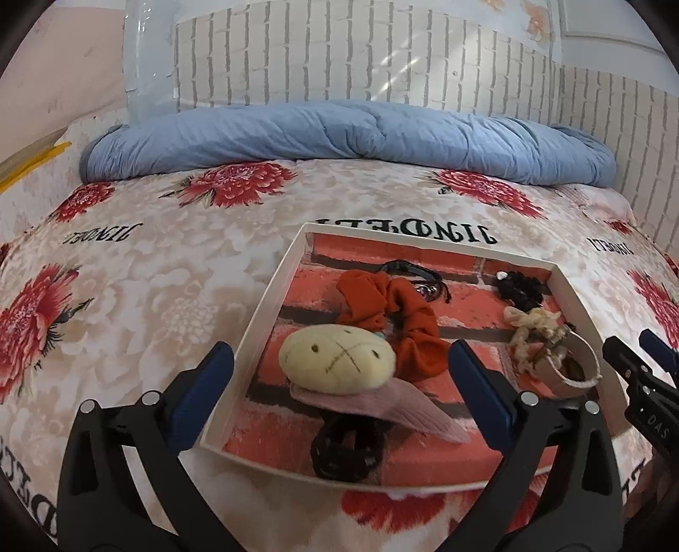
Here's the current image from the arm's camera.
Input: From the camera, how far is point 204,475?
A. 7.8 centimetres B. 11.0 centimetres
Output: B
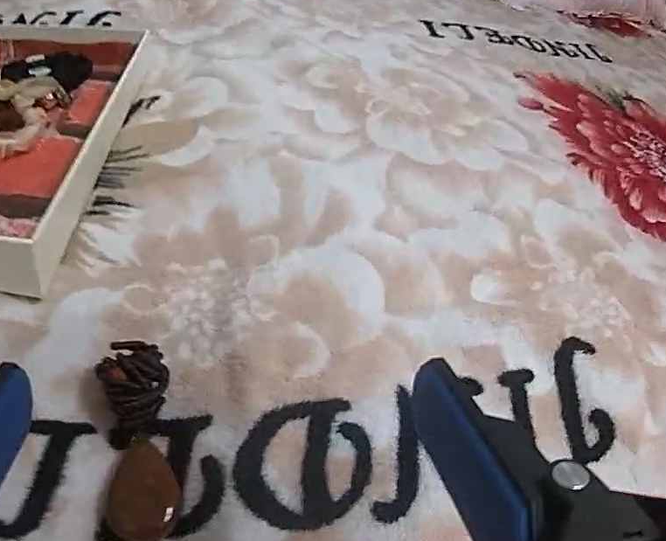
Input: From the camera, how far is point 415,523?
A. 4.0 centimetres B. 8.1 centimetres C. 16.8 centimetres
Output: C
